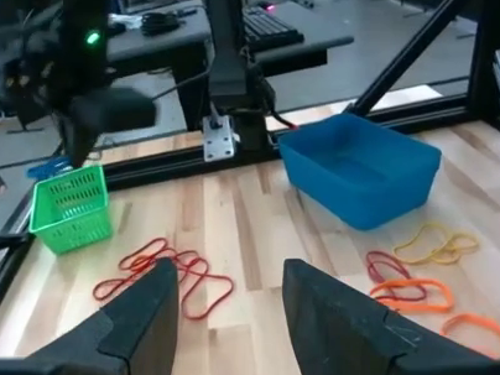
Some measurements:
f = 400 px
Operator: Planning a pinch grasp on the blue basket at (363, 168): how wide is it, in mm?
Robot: Around 204 mm.
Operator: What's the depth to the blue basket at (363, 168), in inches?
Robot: Around 22.9 in.
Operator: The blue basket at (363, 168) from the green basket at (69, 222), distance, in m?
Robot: Around 0.423 m.
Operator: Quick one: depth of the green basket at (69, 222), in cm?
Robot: Around 54.5 cm.
